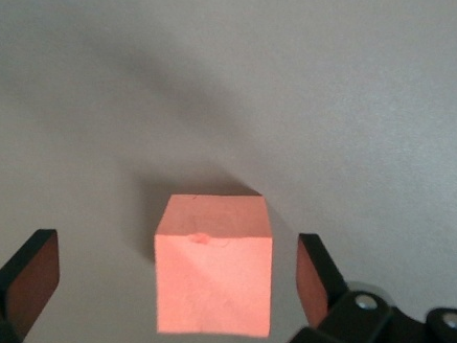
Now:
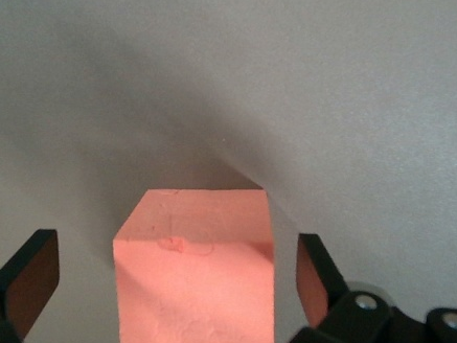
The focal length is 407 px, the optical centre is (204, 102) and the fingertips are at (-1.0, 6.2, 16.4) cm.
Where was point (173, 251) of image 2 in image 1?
[199, 243]
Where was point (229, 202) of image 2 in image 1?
[236, 206]
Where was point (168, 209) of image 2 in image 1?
[191, 211]
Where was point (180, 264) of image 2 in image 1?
[204, 252]
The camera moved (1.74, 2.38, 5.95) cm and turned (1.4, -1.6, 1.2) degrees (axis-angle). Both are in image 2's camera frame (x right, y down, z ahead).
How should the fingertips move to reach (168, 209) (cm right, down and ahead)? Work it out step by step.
Same point in image 1: (191, 211)
Lens distortion: small
Corrected for the turn = (191, 211) rotated by (-1.4, 1.6, -1.2) degrees = (205, 222)
Disparity in x = 205 − 168 = 37 px
Pixels from centre = 205 − 204 = 1 px
Depth = (focal length × move right − pixels from centre × move ahead) / disparity = (407 × 1.74 − 1 × 5.95) / 37 = (708.18 − 5.95) / 37 = 702.23 / 37 = 19.0 cm
Right of the camera = (x − centre x) × depth / focal length = (168 − 204) × 19.0 / 407 = -1.7 cm
Down from the camera = (y − centre y) × depth / focal length = (209 − 102) × 19.0 / 407 = 5.0 cm
From the fingertips = (right, down, depth) − fingertips = (-1.7, 5.0, 19.0) − (-1.0, 6.2, 16.4) = (-0.7, -1.2, 2.6) cm
Would the fingertips close on that exact spot? no
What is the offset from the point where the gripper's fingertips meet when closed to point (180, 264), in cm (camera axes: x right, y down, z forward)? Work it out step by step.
Same point in image 1: (204, 252)
Lens distortion: small
Corrected for the turn = (204, 252) rotated by (-1.4, 1.6, -1.2) degrees = (219, 263)
Disparity in x = 219 − 180 = 39 px
Pixels from centre = 219 − 204 = 15 px
Depth = (focal length × move right − pixels from centre × move ahead) / disparity = (407 × 1.74 − 15 × 5.95) / 39 = (708.18 − 89.25) / 39 = 618.93 / 39 = 15.9 cm
Right of the camera = (x − centre x) × depth / focal length = (180 − 204) × 15.9 / 407 = -0.9 cm
Down from the camera = (y − centre y) × depth / focal length = (264 − 102) × 15.9 / 407 = 6.3 cm
From the fingertips = (right, down, depth) − fingertips = (-0.9, 6.3, 15.9) − (-1.0, 6.2, 16.4) = (0.1, 0.1, -0.5) cm
Would the fingertips close on that exact spot? yes
